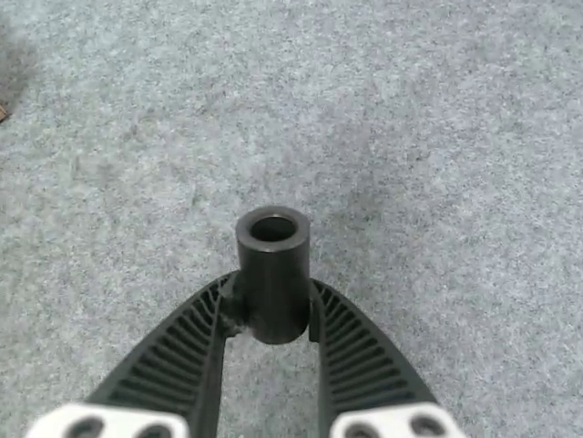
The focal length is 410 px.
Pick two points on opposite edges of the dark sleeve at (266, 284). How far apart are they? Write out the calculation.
Real span: about 4.1 cm
Opposite edges: (266, 206), (266, 343)
Span in the image = 343 - 206 = 137 px
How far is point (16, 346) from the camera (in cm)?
23.0
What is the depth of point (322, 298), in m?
0.121
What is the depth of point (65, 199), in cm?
26.5
